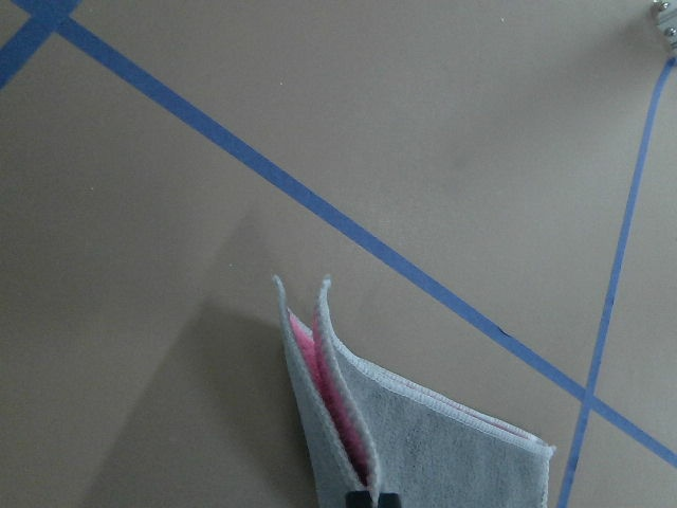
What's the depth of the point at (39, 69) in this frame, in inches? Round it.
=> About 8 in from the camera.
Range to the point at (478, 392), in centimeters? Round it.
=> I'd estimate 31 cm.
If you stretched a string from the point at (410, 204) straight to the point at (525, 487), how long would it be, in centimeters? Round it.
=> It comes to 19 cm.
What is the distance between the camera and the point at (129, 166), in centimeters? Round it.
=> Its depth is about 23 cm.
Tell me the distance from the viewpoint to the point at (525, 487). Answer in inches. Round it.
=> Close to 12 in.
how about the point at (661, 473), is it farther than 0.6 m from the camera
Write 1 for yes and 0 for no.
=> 0
